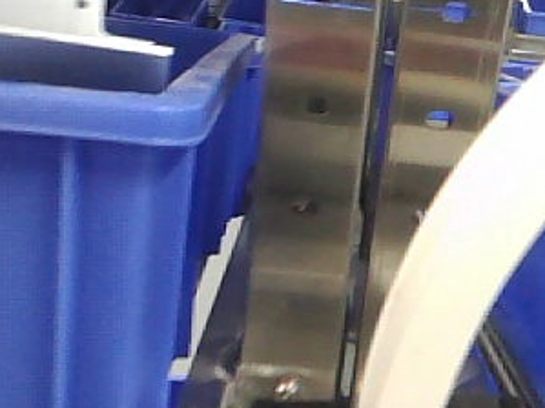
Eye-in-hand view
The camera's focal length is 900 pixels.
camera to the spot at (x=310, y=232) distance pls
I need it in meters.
0.416 m
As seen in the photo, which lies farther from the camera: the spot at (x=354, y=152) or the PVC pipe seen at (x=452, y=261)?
the spot at (x=354, y=152)
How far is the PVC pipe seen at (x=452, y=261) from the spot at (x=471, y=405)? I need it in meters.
0.019 m
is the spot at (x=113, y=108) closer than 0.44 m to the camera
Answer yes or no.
yes
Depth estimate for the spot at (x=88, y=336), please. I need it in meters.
0.345 m
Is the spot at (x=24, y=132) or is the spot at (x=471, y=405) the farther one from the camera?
the spot at (x=24, y=132)
